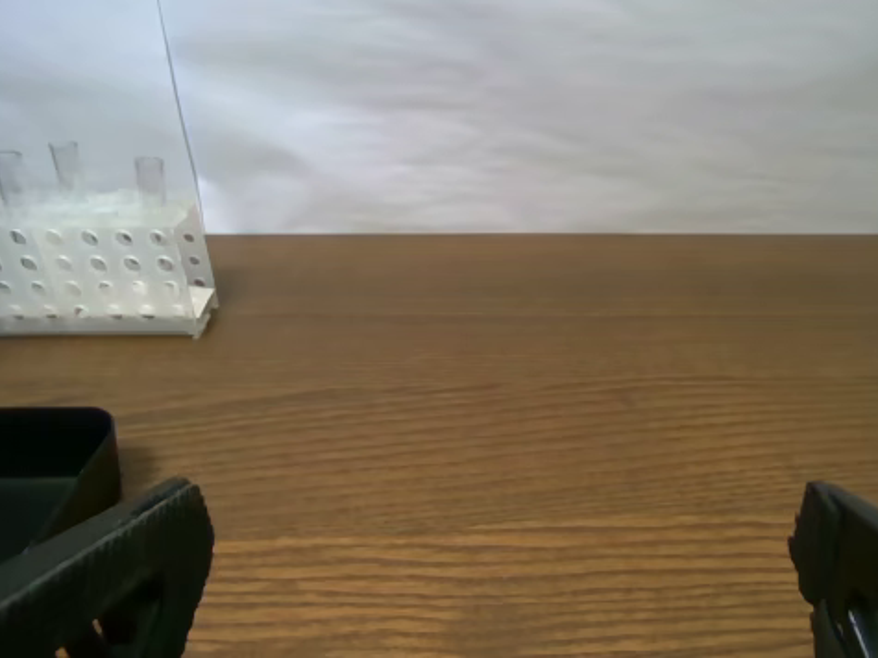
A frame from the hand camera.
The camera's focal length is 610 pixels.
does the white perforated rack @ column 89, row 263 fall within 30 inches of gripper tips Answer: Yep.
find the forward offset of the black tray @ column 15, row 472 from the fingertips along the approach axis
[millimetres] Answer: 137 millimetres.
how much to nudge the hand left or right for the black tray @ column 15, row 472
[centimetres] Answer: 26.7 centimetres left.
